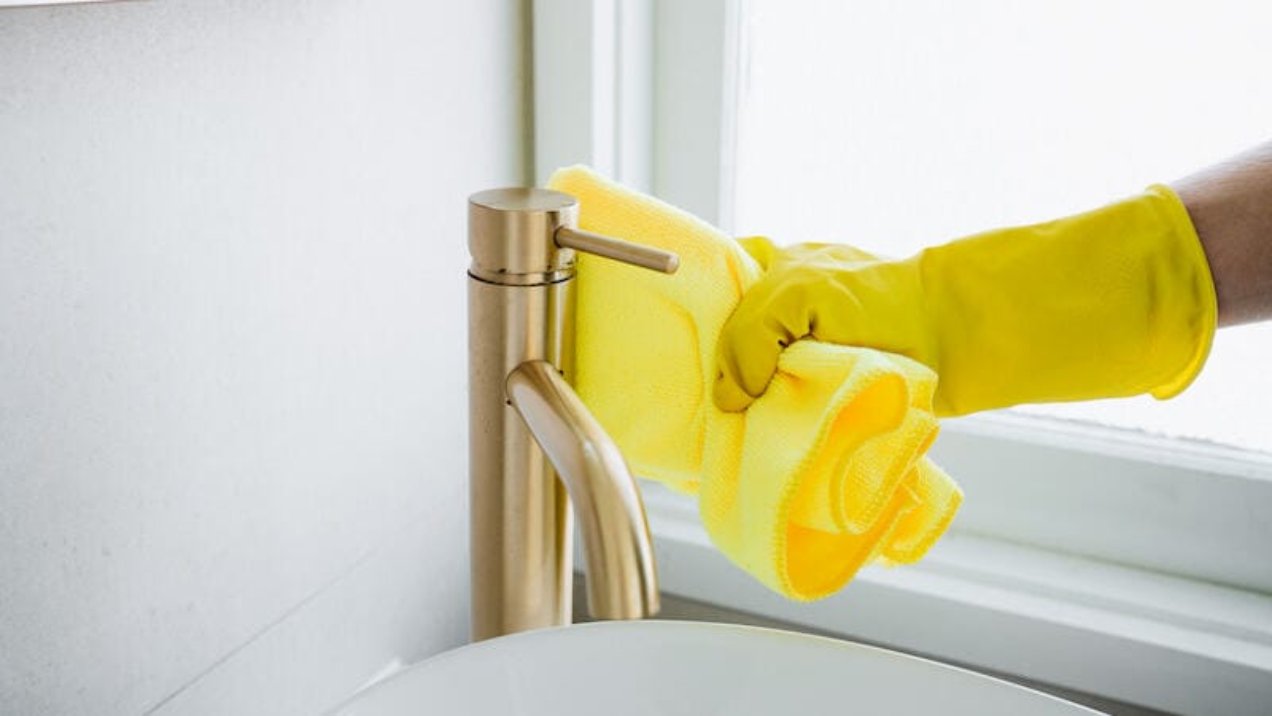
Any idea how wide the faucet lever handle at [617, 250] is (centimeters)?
1.0 centimeters
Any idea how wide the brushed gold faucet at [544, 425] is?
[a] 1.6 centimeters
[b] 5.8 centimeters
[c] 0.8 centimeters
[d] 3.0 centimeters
[b]
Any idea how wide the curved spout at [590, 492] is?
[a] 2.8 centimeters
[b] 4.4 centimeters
[a]
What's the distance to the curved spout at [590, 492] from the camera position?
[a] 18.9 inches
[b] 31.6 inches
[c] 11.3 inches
[b]
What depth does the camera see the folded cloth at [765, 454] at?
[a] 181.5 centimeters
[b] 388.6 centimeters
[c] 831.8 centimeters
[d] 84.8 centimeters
[d]
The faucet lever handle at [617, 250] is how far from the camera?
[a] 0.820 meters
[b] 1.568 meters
[a]
